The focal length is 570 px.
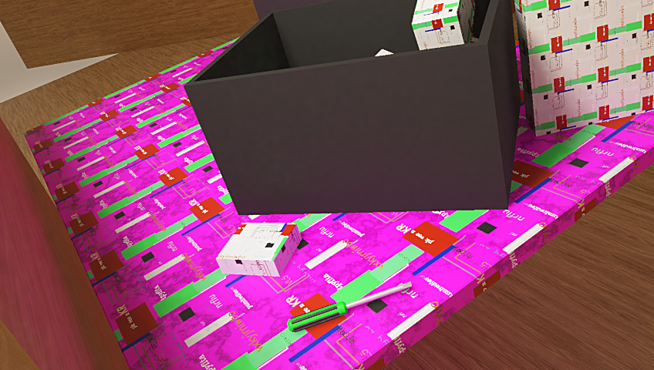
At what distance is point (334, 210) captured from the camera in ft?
2.669

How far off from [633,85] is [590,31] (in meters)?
0.109

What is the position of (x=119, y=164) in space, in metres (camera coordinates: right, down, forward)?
(-0.428, -0.042, 1.178)

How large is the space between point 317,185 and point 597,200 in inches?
14.30

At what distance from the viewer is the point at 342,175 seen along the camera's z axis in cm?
77.2

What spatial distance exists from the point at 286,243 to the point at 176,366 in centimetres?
20.1

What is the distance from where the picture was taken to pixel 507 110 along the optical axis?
0.762 metres

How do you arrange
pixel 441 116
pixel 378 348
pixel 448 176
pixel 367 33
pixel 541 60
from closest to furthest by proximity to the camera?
pixel 378 348 < pixel 441 116 < pixel 448 176 < pixel 541 60 < pixel 367 33

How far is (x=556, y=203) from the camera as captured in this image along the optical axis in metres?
0.705

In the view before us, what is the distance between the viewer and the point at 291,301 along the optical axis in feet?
2.242

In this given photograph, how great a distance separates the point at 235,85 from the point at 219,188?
0.901ft

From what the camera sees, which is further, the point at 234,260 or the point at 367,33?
the point at 367,33

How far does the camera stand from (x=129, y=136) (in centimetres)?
130.0

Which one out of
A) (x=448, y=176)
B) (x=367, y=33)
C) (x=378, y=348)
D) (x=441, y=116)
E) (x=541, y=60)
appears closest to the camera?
(x=378, y=348)

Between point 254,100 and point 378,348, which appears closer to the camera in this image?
point 378,348

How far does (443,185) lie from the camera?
28.71 inches

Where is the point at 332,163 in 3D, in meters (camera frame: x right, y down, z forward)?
(0.007, -0.029, 0.766)

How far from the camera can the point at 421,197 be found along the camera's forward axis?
75.2 cm

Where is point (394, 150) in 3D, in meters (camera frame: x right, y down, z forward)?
(0.085, -0.043, 0.723)

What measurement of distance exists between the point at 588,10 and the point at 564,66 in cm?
7.8

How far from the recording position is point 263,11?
1.345 metres

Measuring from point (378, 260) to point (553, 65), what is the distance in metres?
0.367
